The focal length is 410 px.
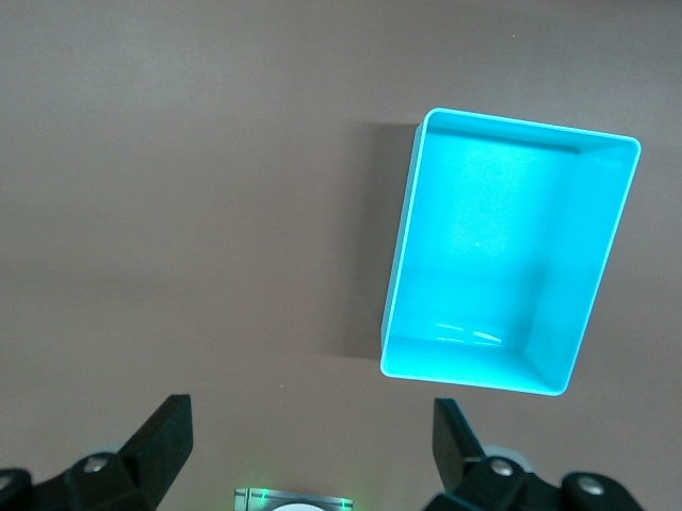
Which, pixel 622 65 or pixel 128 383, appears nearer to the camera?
pixel 622 65

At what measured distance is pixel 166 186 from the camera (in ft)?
1.801

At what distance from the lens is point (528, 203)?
1.837 ft

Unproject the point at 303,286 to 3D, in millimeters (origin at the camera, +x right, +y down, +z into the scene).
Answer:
(-57, 42, 587)

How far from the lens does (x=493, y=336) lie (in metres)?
0.609

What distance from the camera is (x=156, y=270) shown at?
578mm

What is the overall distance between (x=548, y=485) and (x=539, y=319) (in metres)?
0.531

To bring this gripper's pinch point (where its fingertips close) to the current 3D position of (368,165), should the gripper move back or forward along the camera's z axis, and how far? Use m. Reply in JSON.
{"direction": "forward", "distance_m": 0.382}

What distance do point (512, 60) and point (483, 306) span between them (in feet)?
1.082

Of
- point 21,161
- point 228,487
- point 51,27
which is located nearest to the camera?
point 51,27

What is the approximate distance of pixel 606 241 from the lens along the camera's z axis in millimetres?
473

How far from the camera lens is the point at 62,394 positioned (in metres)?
0.626

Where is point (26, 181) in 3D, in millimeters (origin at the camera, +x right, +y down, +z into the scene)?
(-424, -101, 545)

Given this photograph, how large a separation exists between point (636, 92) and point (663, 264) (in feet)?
0.802

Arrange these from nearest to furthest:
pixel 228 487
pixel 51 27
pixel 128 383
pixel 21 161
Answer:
pixel 51 27 → pixel 21 161 → pixel 128 383 → pixel 228 487

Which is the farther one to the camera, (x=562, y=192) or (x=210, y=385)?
(x=210, y=385)

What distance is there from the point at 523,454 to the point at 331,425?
0.315 metres

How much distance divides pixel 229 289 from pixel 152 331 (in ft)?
0.441

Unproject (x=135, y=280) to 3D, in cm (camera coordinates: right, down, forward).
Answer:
(-29.4, 3.3, 58.1)

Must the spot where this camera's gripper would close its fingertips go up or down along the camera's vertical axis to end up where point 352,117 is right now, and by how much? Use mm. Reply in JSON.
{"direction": "up", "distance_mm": 240}

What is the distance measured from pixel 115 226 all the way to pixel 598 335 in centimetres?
71.3

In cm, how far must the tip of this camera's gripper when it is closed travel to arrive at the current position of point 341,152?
42.6

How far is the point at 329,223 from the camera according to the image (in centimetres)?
56.4

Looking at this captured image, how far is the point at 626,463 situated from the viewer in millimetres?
669

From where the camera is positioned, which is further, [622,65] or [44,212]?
[44,212]

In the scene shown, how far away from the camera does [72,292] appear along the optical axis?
58.4 centimetres

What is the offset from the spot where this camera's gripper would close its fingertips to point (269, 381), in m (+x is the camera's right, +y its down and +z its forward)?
(-0.102, 0.129, 0.460)
